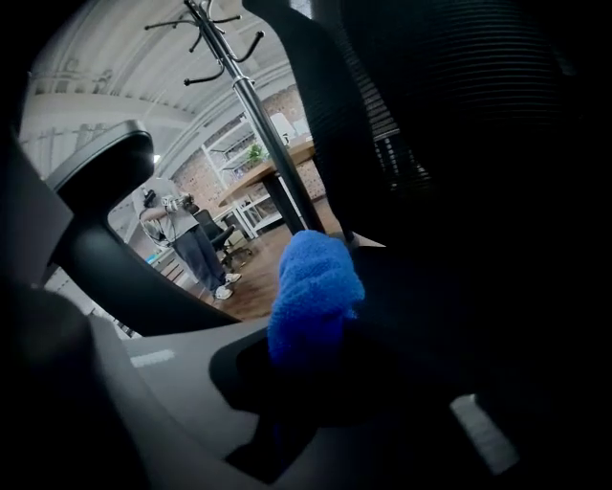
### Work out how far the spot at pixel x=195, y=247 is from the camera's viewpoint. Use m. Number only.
1.11

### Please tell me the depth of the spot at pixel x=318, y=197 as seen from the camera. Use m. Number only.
2.64

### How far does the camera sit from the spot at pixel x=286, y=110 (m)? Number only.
2.03

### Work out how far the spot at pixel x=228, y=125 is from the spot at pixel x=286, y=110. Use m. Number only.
1.20

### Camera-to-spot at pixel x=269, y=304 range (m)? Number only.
1.00

